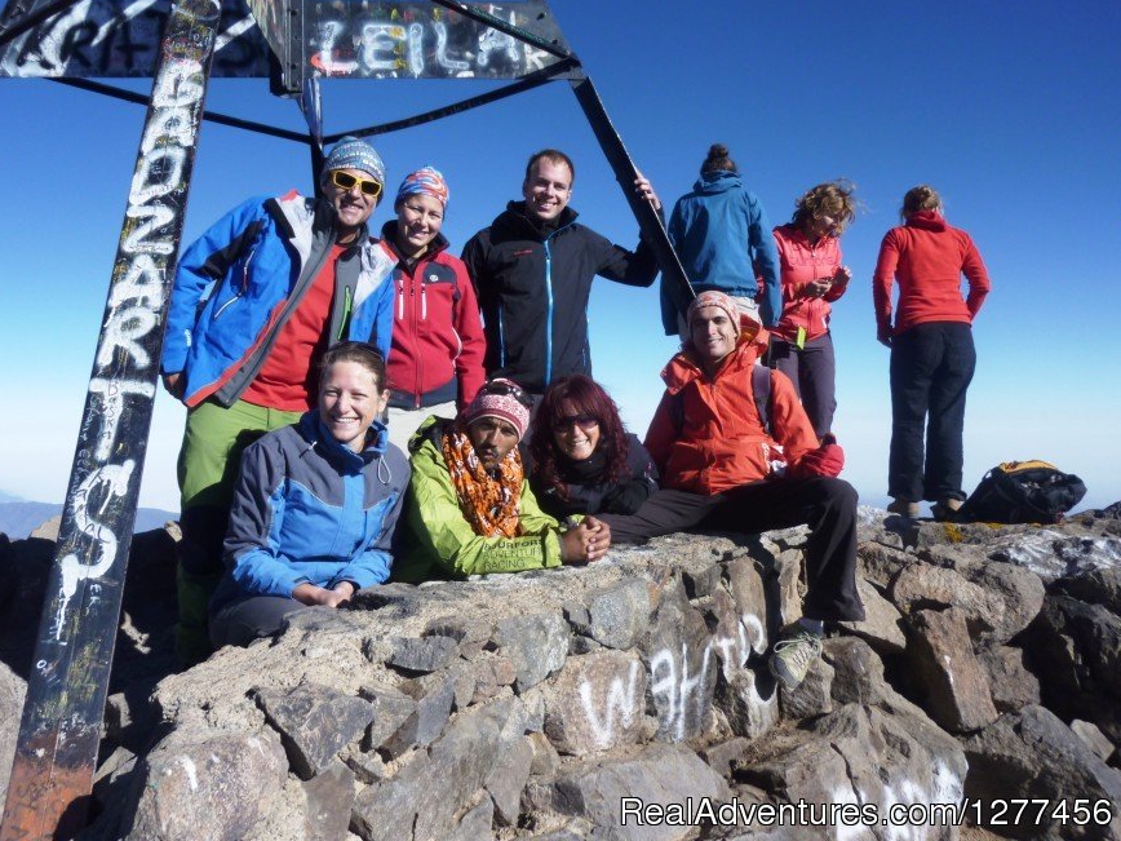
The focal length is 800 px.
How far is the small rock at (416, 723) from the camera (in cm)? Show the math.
Endpoints: (452, 680), (386, 760)
Actual size ≈ 37.0 cm
Size in pixels = √((452 − 386)² + (760 − 680)²) = 104 px
Distance = focal length × actual size / size in pixels = 800 × 37.0 / 104 = 284.6 cm
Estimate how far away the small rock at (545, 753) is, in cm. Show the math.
Endpoints: (539, 731), (547, 776)
Actual size ≈ 19.5 cm
Size in pixels = √((547 − 539)² + (776 − 731)²) = 46 px
Distance = focal length × actual size / size in pixels = 800 × 19.5 / 46 = 339.1 cm
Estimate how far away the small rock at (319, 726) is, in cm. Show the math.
Endpoints: (257, 706), (372, 706)
Actual size ≈ 35.8 cm
Size in pixels = 372 − 257 = 115 px
Distance = focal length × actual size / size in pixels = 800 × 35.8 / 115 = 249.0 cm
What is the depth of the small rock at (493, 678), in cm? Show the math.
Endpoints: (489, 653), (489, 698)
Actual size ≈ 18.1 cm
Size in pixels = 698 − 653 = 45 px
Distance = focal length × actual size / size in pixels = 800 × 18.1 / 45 = 321.8 cm
